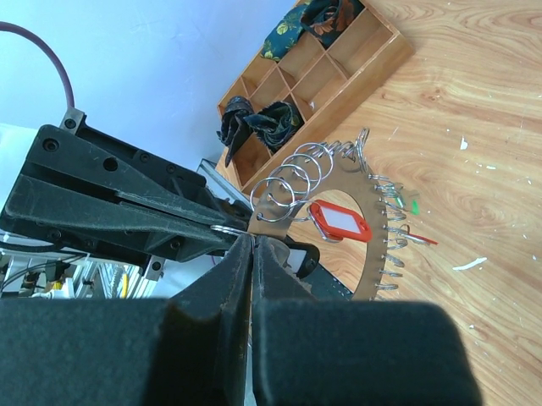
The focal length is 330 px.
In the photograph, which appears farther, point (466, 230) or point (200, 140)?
point (200, 140)

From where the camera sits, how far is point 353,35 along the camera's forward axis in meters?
0.507

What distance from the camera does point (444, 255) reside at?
36.5 centimetres

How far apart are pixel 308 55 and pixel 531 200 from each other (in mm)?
423

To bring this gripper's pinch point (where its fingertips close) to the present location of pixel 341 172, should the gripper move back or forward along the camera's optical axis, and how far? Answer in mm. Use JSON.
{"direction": "forward", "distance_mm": 33}

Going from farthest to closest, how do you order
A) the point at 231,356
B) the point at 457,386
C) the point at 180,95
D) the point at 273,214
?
the point at 180,95, the point at 273,214, the point at 231,356, the point at 457,386

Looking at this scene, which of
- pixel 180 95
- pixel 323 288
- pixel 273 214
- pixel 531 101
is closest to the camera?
pixel 273 214

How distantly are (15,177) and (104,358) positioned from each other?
0.191 meters

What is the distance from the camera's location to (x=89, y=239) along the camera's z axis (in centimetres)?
19.3

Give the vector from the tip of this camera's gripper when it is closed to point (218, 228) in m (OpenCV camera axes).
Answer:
(-0.017, -0.006, 0.006)

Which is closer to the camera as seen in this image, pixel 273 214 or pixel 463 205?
pixel 273 214

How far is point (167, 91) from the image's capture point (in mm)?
710

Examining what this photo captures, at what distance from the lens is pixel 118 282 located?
40.38 inches

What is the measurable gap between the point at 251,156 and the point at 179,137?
23.2cm

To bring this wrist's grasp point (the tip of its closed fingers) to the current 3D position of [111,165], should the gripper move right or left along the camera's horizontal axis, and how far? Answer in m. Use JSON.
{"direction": "left", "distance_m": 0.078}

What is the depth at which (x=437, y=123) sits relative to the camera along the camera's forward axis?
40.8cm

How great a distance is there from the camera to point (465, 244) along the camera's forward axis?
1.154 ft

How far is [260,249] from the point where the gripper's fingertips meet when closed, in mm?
25

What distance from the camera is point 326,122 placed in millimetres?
513

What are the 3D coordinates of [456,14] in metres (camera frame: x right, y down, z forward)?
(0.245, -0.242, 0.423)

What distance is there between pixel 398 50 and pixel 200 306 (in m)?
0.477

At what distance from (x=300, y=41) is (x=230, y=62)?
230mm

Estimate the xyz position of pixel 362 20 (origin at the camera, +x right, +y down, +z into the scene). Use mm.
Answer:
(141, -271, 491)

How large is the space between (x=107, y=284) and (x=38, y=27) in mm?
799

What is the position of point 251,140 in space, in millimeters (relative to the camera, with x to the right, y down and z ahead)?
(-32, -112, 614)

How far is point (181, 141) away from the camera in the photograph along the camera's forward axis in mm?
776

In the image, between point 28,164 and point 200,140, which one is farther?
point 200,140
